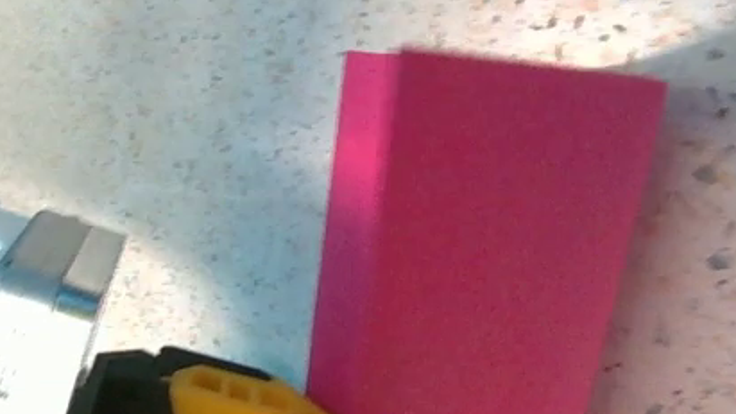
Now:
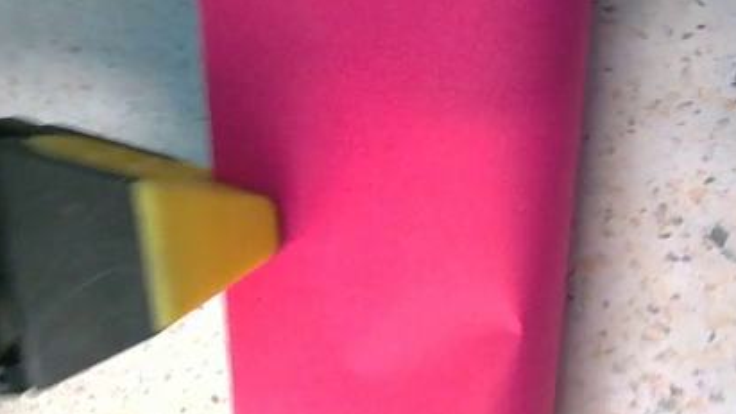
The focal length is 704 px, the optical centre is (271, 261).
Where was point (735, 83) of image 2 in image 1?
out of view
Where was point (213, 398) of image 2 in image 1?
out of view
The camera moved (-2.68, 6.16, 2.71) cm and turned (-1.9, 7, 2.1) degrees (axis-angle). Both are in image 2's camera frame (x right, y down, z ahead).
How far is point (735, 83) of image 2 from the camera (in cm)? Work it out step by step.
Same point in image 1: out of view, so can't triangulate
Depth by eye ≈ 13.5 cm
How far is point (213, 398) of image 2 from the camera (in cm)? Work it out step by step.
Same point in image 1: out of view, so can't triangulate
Depth by eye ≈ 27.2 cm
